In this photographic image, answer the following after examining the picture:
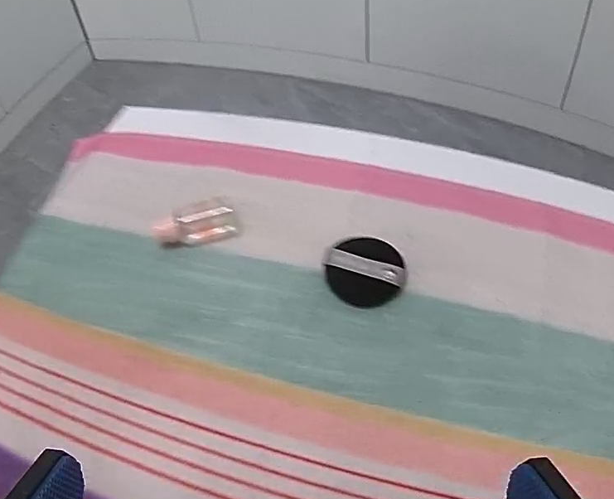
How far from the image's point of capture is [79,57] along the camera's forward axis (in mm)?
1402

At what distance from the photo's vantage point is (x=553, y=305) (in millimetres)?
323

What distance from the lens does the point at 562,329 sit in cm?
31.2

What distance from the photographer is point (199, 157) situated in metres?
0.431

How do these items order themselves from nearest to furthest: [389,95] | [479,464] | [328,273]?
1. [479,464]
2. [328,273]
3. [389,95]

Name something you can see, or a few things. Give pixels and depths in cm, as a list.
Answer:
- black round disc (366, 272): 33.1 cm
- striped cloth (290, 452): 27.6 cm
- small pink bottle (200, 225): 36.6 cm

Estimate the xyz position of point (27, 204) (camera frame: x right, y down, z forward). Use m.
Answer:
(-0.656, -0.123, 1.080)

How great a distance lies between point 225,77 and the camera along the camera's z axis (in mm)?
1295

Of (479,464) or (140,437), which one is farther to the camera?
(140,437)

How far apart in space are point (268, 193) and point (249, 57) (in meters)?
0.994

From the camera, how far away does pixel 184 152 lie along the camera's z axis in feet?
1.434

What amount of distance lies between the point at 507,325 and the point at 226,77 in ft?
3.786

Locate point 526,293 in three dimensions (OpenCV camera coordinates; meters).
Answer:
(0.152, 0.027, 0.330)

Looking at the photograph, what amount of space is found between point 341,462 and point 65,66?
1.487 meters

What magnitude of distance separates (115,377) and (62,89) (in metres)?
1.354

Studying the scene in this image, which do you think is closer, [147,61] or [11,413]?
[11,413]

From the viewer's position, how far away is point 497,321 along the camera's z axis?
31.9 cm

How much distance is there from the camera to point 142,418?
0.293 meters
